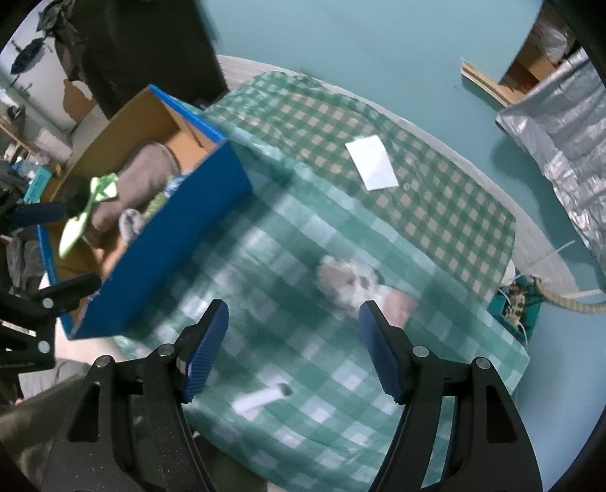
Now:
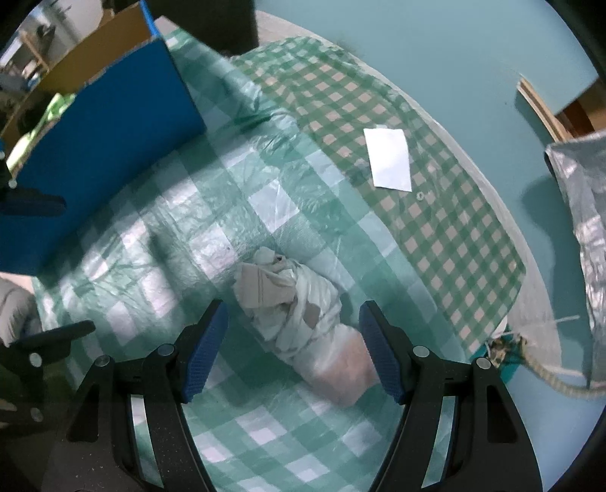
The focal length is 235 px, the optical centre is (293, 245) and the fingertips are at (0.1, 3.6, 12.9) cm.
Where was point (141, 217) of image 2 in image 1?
[227, 261]
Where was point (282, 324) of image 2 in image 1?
[352, 292]
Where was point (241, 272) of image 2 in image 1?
[321, 272]
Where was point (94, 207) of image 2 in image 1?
[179, 263]
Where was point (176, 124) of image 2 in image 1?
[235, 193]
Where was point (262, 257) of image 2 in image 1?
[328, 261]
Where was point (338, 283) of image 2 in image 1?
[371, 264]
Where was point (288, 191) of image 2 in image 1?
[324, 219]
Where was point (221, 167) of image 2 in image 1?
[276, 214]
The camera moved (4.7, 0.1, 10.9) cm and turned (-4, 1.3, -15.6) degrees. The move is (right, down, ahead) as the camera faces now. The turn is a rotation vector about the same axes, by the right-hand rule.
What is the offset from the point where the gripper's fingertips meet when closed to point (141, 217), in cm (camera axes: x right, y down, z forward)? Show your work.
Same point in image 1: (227, 261)
Lens distortion: too large to triangulate
Depth: about 17.9 cm
Right of the camera: about -13.8 cm
Down from the camera: about -2.5 cm
From the fingertips = (right, down, depth) - fingertips = (-13.8, -2.5, 17.9) - (0.1, 3.6, 12.9) = (-13.9, -6.1, 5.0) cm
Between the fingers? no
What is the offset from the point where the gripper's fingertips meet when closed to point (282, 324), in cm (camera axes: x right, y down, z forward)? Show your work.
Same point in image 1: (352, 292)
Lens distortion: small
Corrected for the turn = (352, 292) rotated by (4, -1.3, 15.6) degrees = (333, 288)
Shift in x = 333 - 282 = 51 px
Pixels from centre = 333 - 293 = 40 px
Depth = (focal length * move right - pixels from centre * move ahead) / shift = (235 * 4.7 - 40 * 10.9) / 51 = (1104.5 - 436) / 51 = 668.5 / 51 = 13.1 cm
Right of the camera: about -0.7 cm
Down from the camera: about 4.6 cm
From the fingertips = (right, down, depth) - fingertips = (-0.7, 4.6, 13.1) - (0.1, 3.6, 12.9) = (-0.8, 1.0, 0.2) cm
Between the fingers? yes
